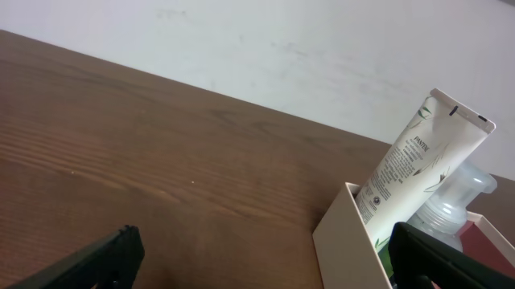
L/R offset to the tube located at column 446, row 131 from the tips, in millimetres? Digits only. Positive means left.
-148
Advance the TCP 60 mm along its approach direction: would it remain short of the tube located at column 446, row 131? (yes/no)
Yes.
